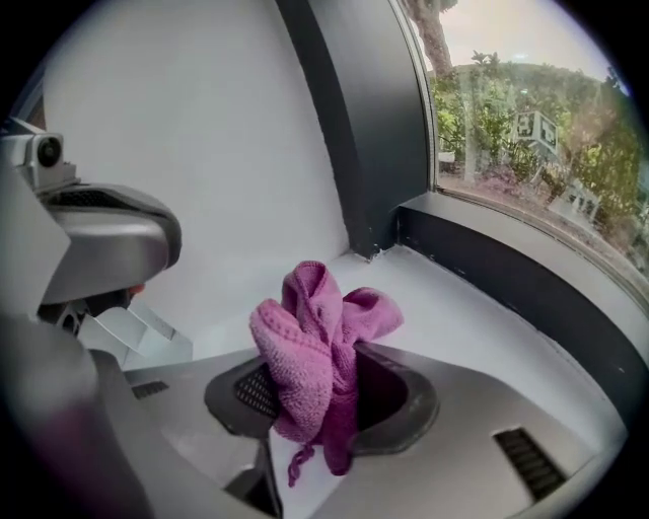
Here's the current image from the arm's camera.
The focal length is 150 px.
Estimate depth: the surface at <463, 289>. Give it in metres. -> 0.112
Point to a bunched purple cloth. -> <317, 340>
